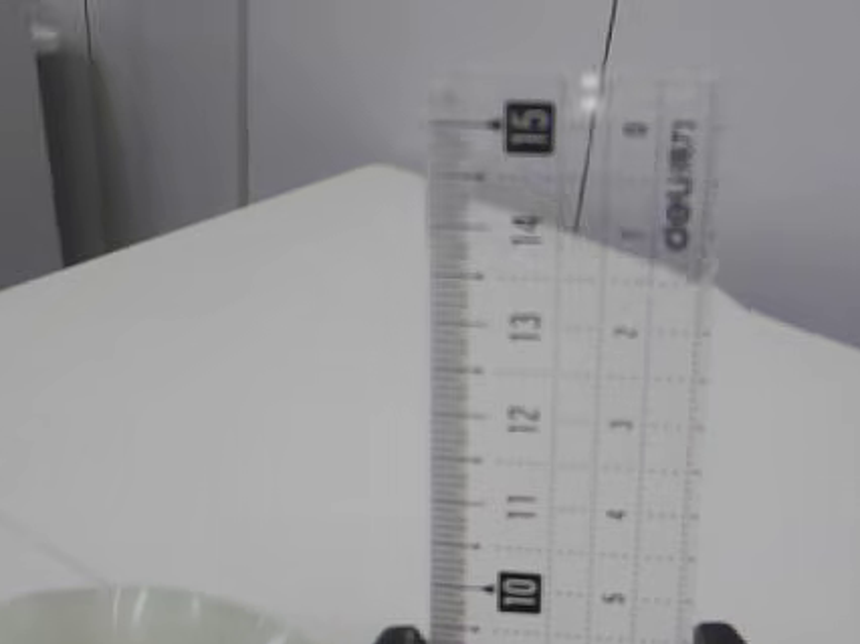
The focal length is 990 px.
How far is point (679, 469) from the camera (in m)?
0.106
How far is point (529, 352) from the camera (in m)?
0.101
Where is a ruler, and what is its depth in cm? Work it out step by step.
Pixel: (572, 182)
Endpoints: (433, 520), (693, 520)
Apparent size = 693 - 433 = 260 px
Physical size ≈ 2.8 cm
Distance = focal length · physical size / apparent size = 990 · 2.8 / 260 = 10.7 cm
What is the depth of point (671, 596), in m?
0.110
